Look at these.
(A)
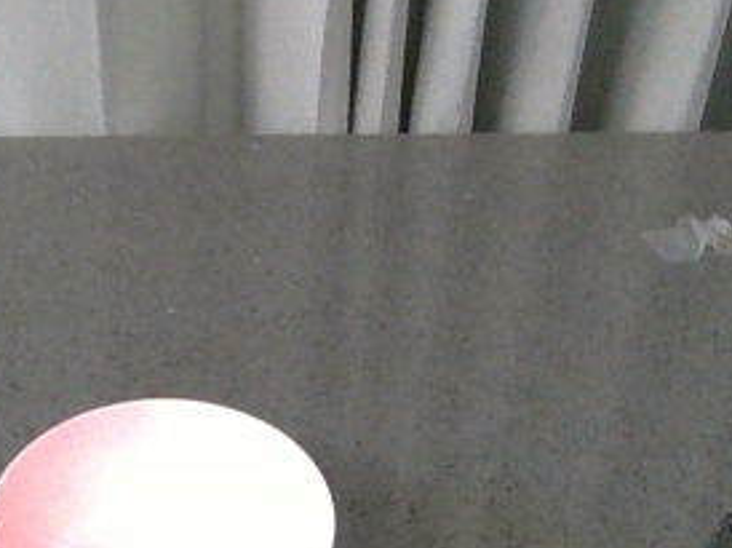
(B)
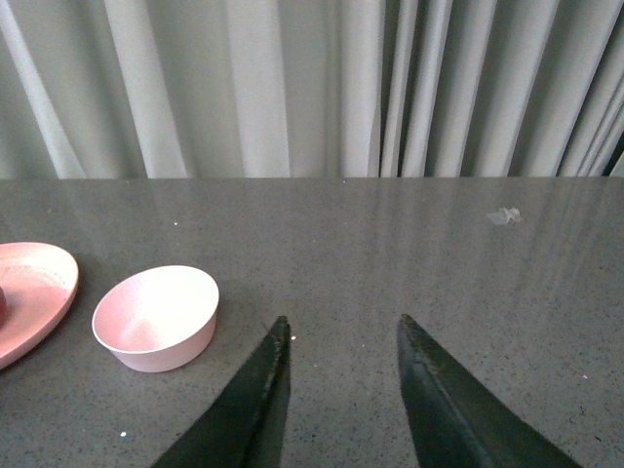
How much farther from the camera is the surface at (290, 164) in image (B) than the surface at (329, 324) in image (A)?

160 mm

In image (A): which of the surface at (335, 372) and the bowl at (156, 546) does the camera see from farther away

The surface at (335, 372)

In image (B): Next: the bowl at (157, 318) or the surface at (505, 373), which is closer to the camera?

The surface at (505, 373)

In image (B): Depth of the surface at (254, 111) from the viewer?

Around 655 mm

